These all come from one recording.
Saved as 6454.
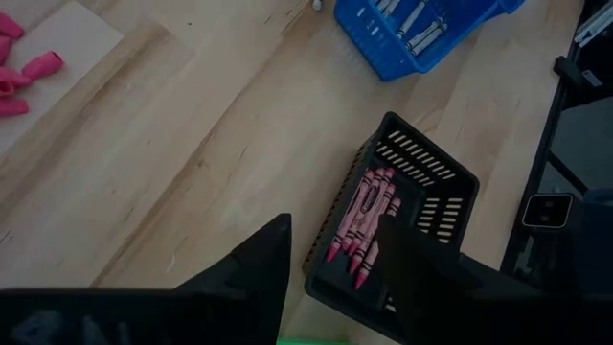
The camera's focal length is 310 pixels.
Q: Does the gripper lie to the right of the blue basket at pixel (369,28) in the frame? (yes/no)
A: No
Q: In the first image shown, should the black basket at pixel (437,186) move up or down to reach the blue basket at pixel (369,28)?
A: up
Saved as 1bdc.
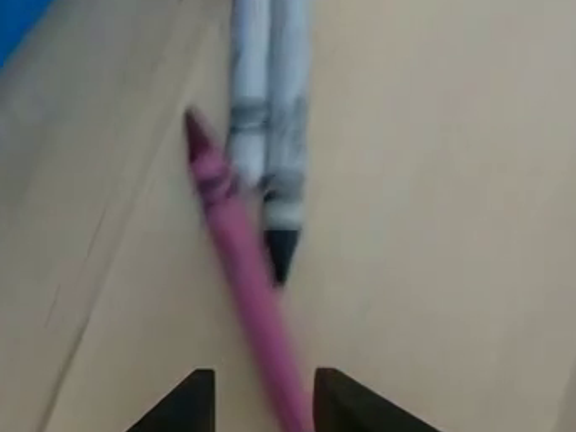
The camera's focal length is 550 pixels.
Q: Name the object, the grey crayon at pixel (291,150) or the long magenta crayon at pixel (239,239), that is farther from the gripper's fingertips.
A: grey crayon
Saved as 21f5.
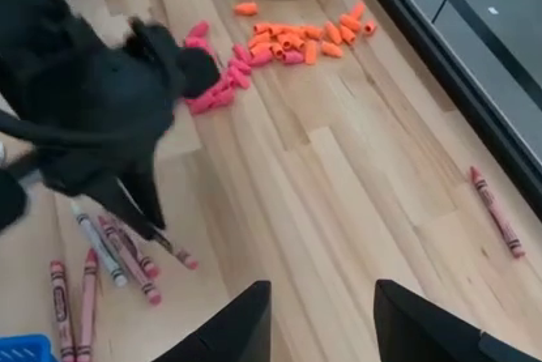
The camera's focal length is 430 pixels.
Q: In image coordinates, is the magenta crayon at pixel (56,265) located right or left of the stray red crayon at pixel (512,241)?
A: left
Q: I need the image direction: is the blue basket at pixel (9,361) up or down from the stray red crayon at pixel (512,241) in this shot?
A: down
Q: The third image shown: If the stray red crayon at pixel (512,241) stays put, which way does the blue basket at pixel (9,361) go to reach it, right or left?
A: right
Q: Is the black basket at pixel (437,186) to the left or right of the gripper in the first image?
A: right
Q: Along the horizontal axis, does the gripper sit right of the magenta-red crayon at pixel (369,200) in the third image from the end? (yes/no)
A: No
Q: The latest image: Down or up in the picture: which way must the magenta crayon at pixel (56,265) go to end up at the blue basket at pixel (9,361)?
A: down
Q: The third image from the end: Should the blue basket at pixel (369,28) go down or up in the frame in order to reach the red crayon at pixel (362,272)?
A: down
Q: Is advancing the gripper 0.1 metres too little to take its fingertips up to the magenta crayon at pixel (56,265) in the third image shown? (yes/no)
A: Yes
